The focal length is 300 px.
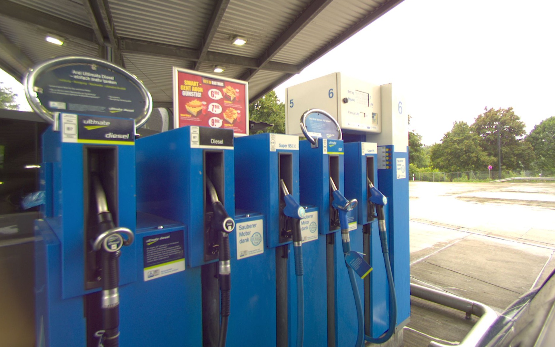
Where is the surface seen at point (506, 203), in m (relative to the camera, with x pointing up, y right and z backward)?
(-1.30, 10.47, -13.77)

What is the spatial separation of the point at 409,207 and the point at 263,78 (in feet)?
37.9

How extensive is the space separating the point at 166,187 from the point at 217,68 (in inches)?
53.1

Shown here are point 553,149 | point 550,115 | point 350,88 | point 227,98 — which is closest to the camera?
point 227,98

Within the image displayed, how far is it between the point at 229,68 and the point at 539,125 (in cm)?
6810

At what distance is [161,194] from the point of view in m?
2.37

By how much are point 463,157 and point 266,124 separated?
5687cm

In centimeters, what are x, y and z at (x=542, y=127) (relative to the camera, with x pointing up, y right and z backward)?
(741, 4474, -5080)

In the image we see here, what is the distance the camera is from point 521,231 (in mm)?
7258

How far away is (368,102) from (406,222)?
7.51 m

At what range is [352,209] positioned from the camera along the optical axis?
11094mm

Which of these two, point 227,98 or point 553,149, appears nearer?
point 227,98

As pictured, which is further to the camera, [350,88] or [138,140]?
[350,88]

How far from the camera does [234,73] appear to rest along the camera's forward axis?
5.22ft

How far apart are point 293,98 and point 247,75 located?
82 centimetres

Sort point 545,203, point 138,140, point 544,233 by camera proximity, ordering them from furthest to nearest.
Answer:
point 545,203 → point 544,233 → point 138,140

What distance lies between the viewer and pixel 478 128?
53.2m

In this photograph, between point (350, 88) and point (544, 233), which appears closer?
point (350, 88)

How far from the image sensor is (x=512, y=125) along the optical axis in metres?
47.9

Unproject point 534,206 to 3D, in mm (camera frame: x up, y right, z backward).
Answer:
(-1336, 10835, -12739)

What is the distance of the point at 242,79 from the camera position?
142 cm

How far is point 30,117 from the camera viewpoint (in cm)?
189

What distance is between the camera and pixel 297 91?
7.32 feet
